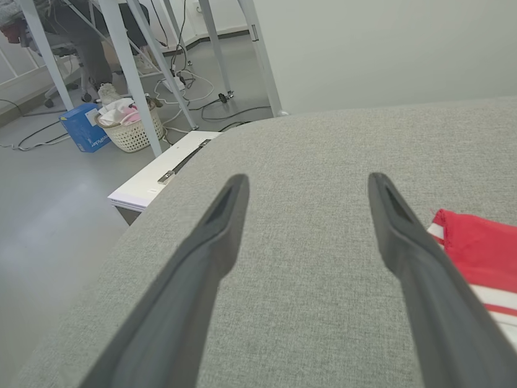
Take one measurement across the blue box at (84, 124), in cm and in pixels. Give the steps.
True size ~ 22.6 cm
Edges: (75, 107), (98, 149)
Apparent size = sqrt((98 - 75)**2 + (149 - 107)**2) = 48 px
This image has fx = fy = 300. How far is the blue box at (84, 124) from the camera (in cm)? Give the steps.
Depth = focal length * true size / apparent size = 300 * 22.6 / 48 = 141.2 cm
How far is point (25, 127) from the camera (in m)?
2.31
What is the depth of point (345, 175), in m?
0.32
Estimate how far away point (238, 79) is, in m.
1.92
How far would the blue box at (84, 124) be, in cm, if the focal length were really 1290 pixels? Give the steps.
Depth = focal length * true size / apparent size = 1290 * 22.6 / 48 = 607.4 cm
